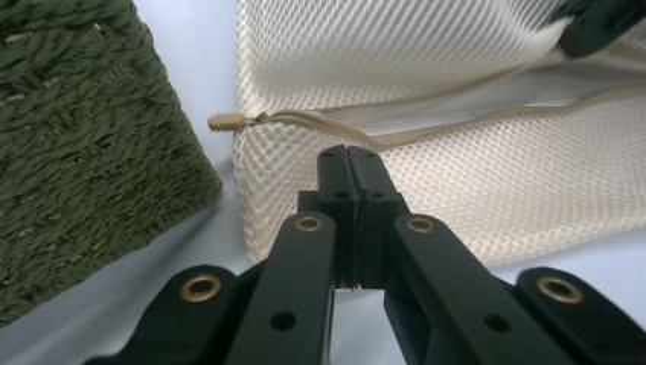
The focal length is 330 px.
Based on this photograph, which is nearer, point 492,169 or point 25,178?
point 25,178

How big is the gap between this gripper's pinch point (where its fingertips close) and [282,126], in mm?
53

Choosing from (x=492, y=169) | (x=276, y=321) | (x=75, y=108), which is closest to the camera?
(x=276, y=321)

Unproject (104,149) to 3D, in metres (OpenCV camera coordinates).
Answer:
(-0.064, -0.010, 0.096)

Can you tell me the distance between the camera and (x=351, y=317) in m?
0.13

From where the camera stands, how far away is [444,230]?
7.5 centimetres

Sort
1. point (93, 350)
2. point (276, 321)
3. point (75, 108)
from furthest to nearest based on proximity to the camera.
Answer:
point (93, 350), point (75, 108), point (276, 321)

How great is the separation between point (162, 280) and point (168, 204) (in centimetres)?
3.2

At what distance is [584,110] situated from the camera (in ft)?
0.63

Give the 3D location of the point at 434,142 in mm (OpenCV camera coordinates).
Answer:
(58, -21, 171)

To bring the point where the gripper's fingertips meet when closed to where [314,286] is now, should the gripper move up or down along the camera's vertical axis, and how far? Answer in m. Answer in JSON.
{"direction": "down", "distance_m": 0.023}

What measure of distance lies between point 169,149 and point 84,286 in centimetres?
7.1

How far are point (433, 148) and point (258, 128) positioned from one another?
0.09 meters

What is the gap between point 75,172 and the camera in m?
0.10

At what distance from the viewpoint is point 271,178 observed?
0.469ft

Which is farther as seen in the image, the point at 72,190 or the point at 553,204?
the point at 553,204

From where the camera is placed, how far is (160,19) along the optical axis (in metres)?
0.22

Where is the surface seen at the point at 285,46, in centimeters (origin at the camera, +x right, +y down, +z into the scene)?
(-1.8, -6.5, 15.8)

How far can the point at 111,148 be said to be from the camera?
0.10 m

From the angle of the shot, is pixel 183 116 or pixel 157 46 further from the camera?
pixel 157 46

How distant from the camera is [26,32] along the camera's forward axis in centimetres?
6.7

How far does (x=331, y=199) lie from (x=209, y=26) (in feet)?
0.61

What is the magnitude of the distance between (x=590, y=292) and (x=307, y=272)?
0.168ft

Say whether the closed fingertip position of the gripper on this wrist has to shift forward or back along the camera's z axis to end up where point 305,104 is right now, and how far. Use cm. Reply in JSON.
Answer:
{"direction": "forward", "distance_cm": 6.0}

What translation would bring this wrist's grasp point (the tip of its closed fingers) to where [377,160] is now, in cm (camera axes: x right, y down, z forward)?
(1.4, -0.3, 0.6)

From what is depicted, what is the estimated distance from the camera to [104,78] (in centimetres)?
8.1

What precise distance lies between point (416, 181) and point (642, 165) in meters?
0.13
